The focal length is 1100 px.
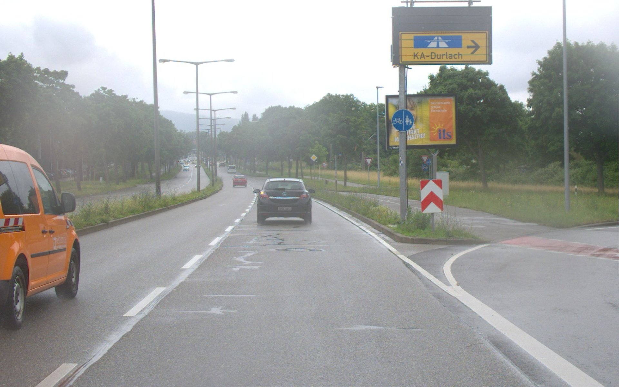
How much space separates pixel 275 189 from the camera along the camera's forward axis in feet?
109

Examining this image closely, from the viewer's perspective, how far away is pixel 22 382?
7.96 meters

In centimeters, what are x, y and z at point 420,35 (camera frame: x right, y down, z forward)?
(294, -397, 2873)

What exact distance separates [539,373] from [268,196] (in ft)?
81.3

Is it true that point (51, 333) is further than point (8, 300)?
Yes

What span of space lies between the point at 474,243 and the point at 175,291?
38.7 feet

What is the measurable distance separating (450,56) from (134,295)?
54.7 feet

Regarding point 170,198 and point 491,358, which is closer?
point 491,358

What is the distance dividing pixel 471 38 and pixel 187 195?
102 feet

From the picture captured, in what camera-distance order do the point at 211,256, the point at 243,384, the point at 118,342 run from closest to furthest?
the point at 243,384 → the point at 118,342 → the point at 211,256

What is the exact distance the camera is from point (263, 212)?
3283 cm

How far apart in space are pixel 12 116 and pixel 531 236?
54021 millimetres

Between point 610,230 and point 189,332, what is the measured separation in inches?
947

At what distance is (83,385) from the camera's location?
7.99 m

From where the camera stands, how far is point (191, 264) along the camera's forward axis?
18.3 meters

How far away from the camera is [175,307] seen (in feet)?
41.1

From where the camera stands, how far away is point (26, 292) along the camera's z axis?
420 inches

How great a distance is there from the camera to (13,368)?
8.54 m

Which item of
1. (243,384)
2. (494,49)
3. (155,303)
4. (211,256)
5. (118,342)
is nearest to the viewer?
(243,384)

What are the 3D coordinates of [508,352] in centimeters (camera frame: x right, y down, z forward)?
(175, 141, 961)

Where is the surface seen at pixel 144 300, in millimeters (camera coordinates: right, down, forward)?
(-1954, 1318, 13264)

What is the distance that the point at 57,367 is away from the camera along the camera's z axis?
8672 millimetres

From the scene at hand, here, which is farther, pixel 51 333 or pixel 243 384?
pixel 51 333
